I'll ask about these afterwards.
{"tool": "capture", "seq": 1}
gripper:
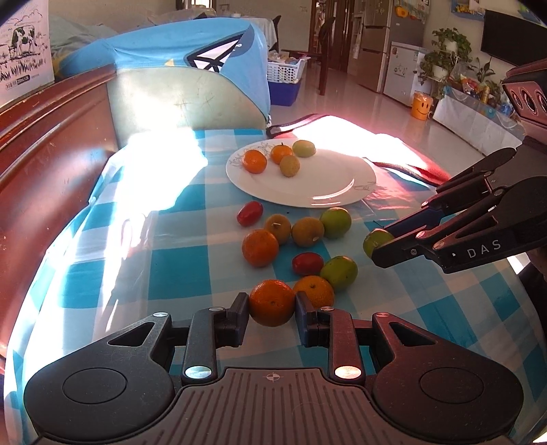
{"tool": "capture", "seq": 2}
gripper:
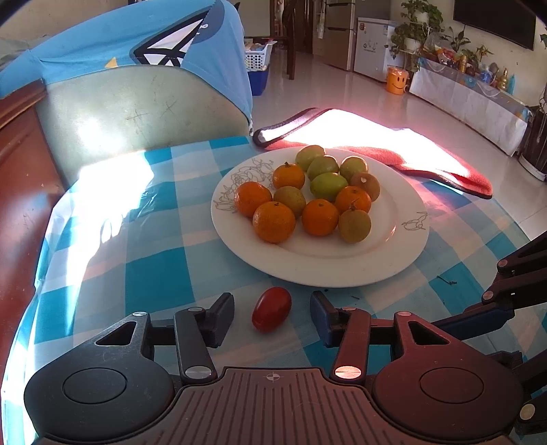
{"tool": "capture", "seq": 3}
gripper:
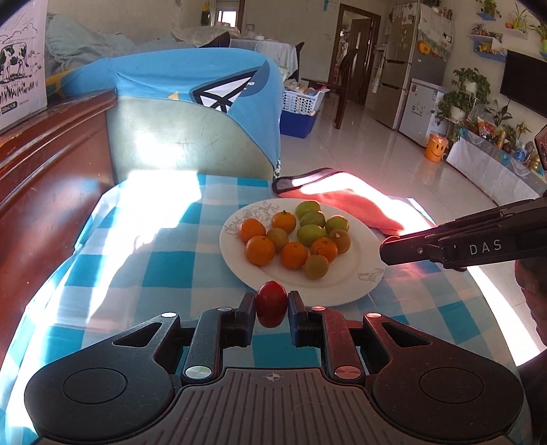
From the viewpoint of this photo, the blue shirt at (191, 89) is 34.7 cm away.
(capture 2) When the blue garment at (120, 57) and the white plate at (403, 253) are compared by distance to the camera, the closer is the white plate.
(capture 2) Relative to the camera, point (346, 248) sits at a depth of 19.5 cm.
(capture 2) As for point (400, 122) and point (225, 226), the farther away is point (400, 122).
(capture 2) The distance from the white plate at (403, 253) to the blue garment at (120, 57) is 38.1 cm.
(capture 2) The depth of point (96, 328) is 14.9 cm.
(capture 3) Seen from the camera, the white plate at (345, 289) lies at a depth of 25.4 cm.
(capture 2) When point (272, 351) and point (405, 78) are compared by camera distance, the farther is point (405, 78).
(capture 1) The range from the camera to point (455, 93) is 165.0 cm.
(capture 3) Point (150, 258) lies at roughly 27.4 cm from the camera.
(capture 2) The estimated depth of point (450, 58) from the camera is 139.9 cm.
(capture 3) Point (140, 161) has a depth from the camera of 41.0 cm.
